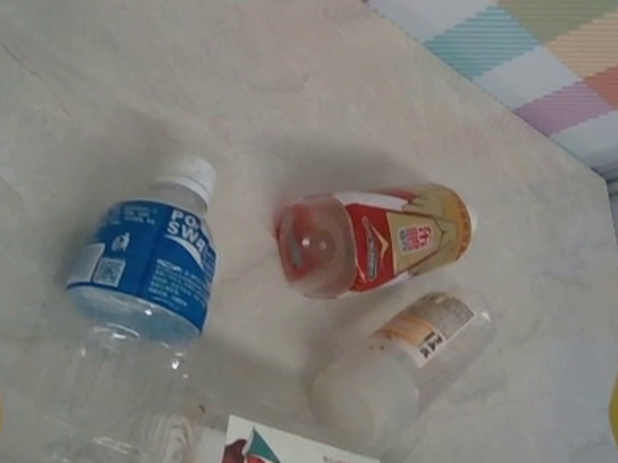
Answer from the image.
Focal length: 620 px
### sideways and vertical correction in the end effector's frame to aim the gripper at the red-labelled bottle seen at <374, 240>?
4.5 cm to the right, 13.7 cm down.

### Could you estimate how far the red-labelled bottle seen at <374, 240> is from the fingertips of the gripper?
About 28.4 cm.

